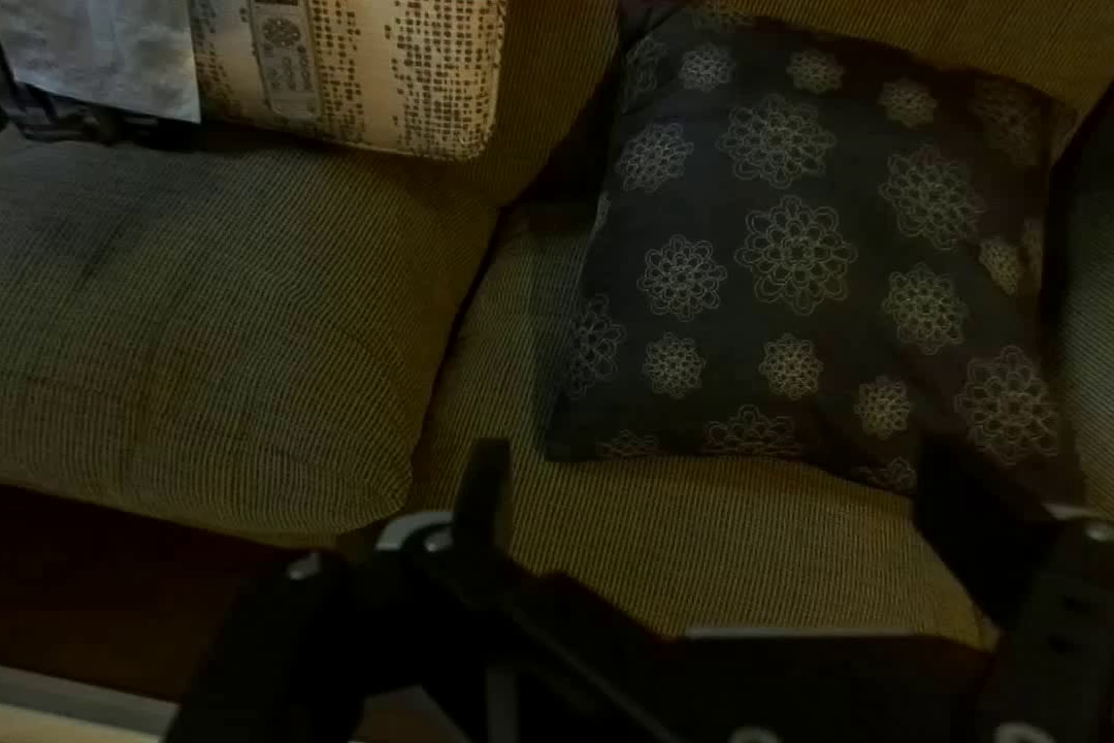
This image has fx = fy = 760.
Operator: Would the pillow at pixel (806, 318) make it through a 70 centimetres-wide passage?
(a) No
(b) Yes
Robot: b
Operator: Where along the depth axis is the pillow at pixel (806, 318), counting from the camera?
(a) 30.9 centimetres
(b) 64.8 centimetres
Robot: b
